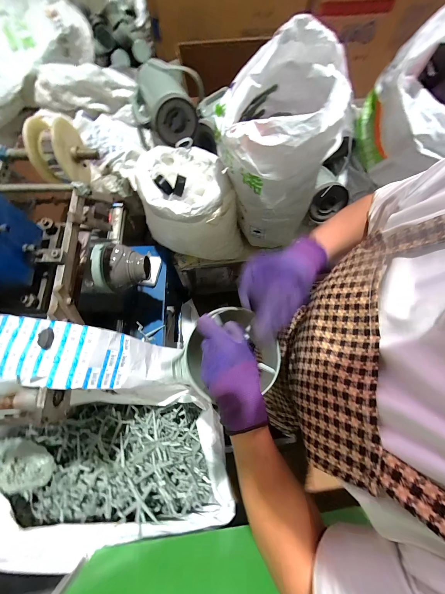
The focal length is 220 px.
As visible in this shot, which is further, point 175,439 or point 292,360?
point 175,439

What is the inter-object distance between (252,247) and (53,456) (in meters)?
1.023

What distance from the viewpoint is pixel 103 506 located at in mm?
680

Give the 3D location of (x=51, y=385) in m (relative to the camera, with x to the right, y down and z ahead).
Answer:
(-0.285, 0.147, 0.367)

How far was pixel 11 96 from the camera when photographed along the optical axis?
1.000m

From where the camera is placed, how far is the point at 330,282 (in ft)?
0.963

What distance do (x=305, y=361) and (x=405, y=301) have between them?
0.124 m

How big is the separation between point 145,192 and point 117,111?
517 mm

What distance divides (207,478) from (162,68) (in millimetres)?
1458

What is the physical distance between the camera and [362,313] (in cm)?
24.1

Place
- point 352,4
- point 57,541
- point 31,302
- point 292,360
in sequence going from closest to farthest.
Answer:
point 292,360
point 31,302
point 57,541
point 352,4

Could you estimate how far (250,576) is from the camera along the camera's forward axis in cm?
42.8

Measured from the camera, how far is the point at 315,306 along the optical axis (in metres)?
0.296

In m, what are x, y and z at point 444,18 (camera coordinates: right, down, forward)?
(0.562, -0.705, 0.559)

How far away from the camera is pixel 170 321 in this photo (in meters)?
1.513

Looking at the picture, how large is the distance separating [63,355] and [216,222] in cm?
61.9

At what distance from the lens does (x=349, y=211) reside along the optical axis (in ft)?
1.325

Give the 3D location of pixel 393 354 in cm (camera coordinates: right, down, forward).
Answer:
(16.3, 5.4, 21.0)

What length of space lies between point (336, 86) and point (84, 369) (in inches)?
34.54

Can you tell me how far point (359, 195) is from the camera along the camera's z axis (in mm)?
991

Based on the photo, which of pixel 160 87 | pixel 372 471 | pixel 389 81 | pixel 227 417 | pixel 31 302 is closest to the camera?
pixel 372 471

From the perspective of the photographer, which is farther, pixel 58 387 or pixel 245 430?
pixel 58 387

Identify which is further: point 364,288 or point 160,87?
point 160,87
